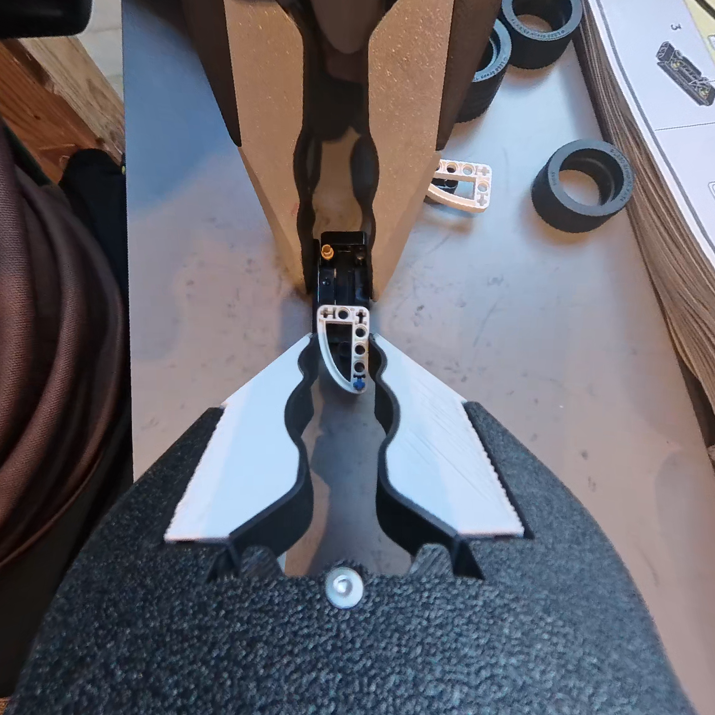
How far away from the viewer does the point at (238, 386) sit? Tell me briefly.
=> The point at (238, 386) sits 16.1 cm from the camera.
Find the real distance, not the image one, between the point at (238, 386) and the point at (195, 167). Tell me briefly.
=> The estimated distance from the point at (195, 167) to the point at (238, 386) is 12.1 cm.
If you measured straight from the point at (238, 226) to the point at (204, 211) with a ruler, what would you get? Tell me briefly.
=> From the point at (238, 226) to the point at (204, 211) it is 2.0 cm.
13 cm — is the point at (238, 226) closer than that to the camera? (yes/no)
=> no
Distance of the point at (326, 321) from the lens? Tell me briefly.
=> The range from the camera to the point at (326, 321) is 15.2 cm.
